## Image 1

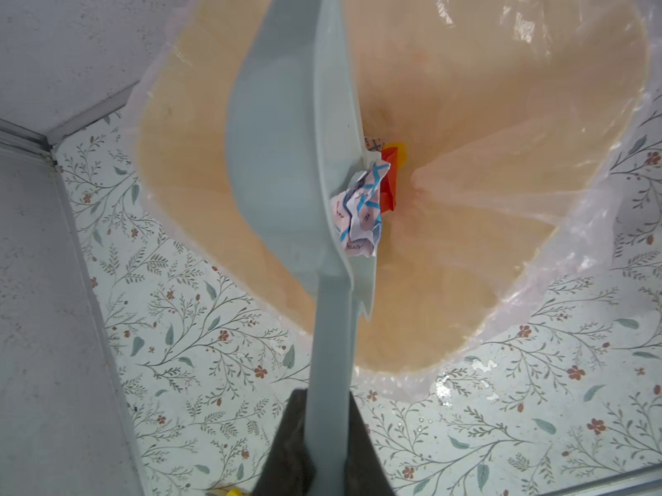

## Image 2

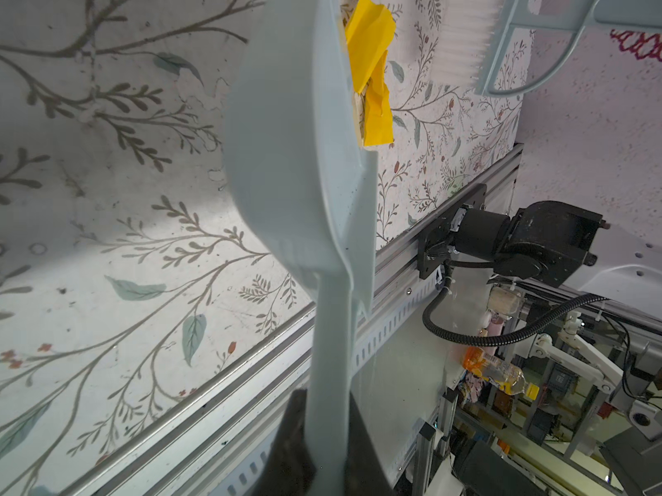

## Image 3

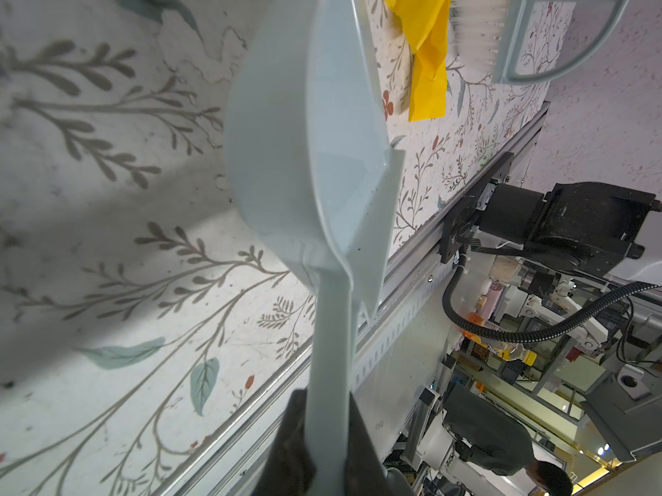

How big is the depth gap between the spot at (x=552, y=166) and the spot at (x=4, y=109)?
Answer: by 20.4 in
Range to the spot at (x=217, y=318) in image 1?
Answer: 16.6 in or so.
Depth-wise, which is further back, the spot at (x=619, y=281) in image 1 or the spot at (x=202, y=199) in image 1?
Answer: It would be the spot at (x=619, y=281) in image 1.
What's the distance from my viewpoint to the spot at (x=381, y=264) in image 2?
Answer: Close to 12.3 in.
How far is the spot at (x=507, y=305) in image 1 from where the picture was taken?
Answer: Close to 4.9 in.
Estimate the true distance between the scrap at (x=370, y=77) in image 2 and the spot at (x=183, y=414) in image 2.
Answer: That's roughly 10.2 in.
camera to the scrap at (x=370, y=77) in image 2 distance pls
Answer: That's 8.3 in.
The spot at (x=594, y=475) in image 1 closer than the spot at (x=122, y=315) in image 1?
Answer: Yes.
